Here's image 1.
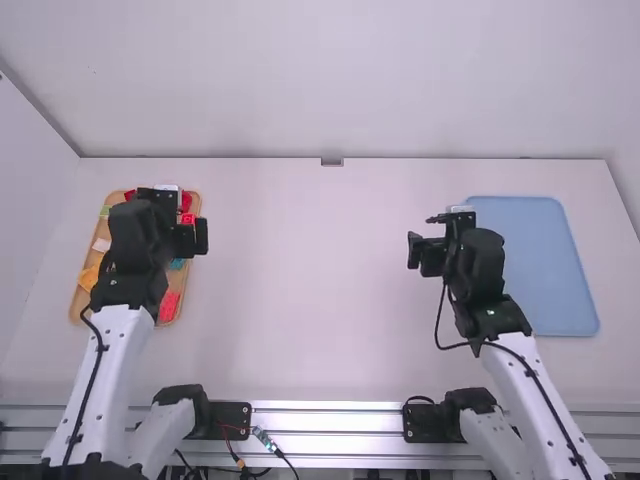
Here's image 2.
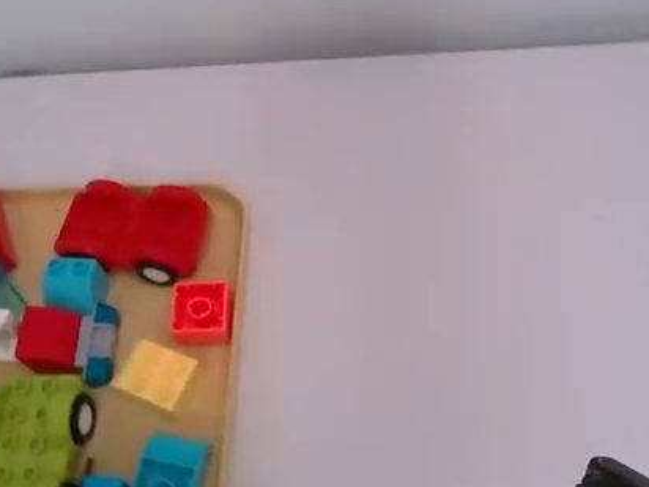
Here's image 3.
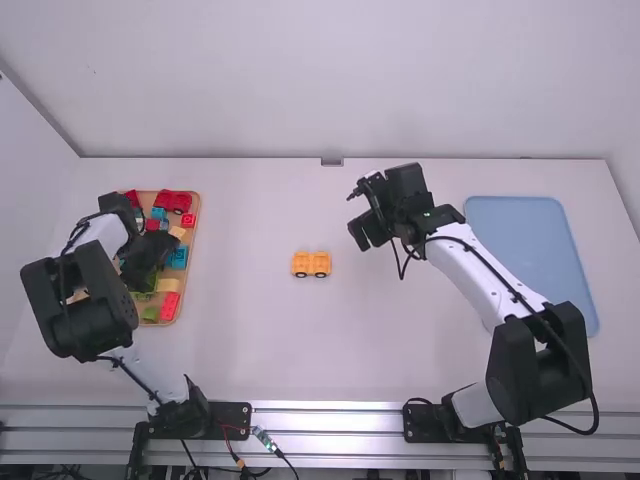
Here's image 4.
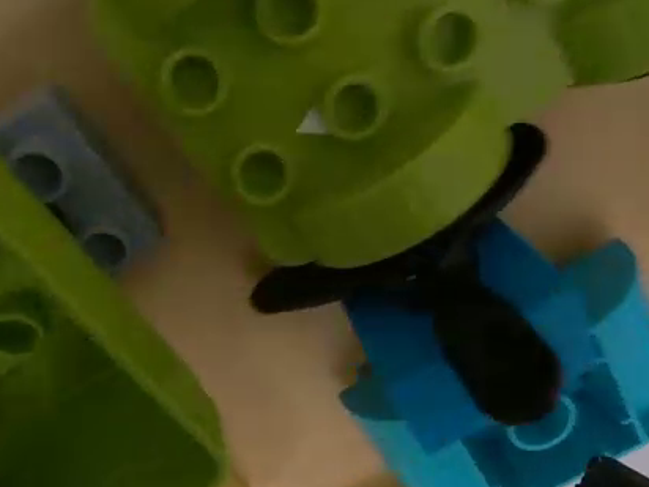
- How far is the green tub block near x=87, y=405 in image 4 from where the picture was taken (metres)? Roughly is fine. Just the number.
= 0.10
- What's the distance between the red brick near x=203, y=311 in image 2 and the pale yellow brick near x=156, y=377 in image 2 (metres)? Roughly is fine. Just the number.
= 0.05
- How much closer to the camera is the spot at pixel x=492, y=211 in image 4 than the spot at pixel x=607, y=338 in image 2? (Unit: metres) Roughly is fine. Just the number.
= 0.26
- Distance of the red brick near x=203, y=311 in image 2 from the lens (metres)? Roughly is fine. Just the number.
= 0.36
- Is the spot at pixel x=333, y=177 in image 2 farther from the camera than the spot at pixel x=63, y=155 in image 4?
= Yes
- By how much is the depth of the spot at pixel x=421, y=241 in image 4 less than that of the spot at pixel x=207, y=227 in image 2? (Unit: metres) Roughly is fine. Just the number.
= 0.30
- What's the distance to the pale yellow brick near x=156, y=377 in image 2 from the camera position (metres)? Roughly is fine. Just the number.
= 0.33
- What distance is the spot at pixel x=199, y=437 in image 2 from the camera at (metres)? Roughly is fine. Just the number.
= 0.33
